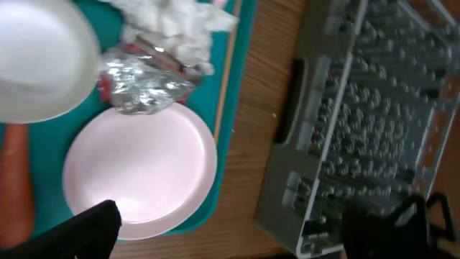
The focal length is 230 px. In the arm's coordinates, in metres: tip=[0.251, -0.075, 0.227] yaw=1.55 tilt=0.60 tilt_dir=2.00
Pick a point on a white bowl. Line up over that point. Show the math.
White bowl: pixel (36, 65)
Going straight down, the gripper lands at: (131, 123)
Offset right in the image ≈ -0.085 m
Offset up in the image ≈ 0.065 m
Image right, in the arm's axes = (cos(yaw), sin(yaw)) = (cos(1.55), sin(1.55)) = (0.021, 1.000)
Image up, in the arm's axes = (-sin(yaw), cos(yaw)) = (-1.000, 0.021)
Move = offset right * image right + offset up * image up = -0.085 * (0.021, 1.000) + 0.065 * (-1.000, 0.021) = (-0.067, -0.084) m
Target = tip + move = (0.251, -0.075) + (-0.067, -0.084) = (0.184, -0.159) m
Distance to move = sqrt((-0.067)^2 + (-0.084)^2) = 0.107 m
Lined up to begin with (within 0.02 m)? 0.107 >= 0.02, so no
